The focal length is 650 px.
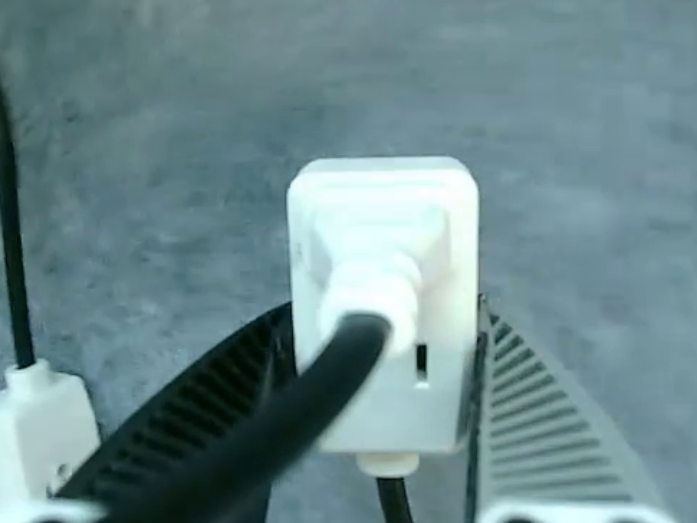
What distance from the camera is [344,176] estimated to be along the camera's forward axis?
0.112 metres

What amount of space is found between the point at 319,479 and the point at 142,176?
111mm

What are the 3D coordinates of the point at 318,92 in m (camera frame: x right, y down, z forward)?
(-0.009, -0.048, 0.183)

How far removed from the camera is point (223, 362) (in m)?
0.111

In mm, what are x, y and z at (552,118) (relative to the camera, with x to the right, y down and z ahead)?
(51, -36, 162)

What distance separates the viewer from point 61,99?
0.704 ft

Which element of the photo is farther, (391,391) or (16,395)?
(16,395)

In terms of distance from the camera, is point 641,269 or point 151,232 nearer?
point 641,269

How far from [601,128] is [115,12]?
5.82 inches

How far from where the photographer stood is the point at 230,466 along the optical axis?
0.069 m

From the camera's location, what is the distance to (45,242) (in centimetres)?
22.7

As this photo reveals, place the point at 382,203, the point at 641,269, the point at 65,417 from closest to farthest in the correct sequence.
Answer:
the point at 382,203 < the point at 641,269 < the point at 65,417

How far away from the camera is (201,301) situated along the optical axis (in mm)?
208

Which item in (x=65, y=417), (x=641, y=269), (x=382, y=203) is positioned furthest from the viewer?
(x=65, y=417)

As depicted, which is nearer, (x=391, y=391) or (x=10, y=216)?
(x=391, y=391)

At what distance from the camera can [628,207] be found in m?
0.159

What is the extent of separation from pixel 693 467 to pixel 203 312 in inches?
5.64

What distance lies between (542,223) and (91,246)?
0.148 metres

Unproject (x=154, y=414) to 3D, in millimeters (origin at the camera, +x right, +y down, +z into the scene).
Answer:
(-29, 23, 98)

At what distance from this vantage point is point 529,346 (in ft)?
0.383

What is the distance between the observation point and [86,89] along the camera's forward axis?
0.691ft

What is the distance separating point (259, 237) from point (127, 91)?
6.5 cm

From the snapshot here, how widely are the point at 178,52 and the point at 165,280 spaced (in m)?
0.072
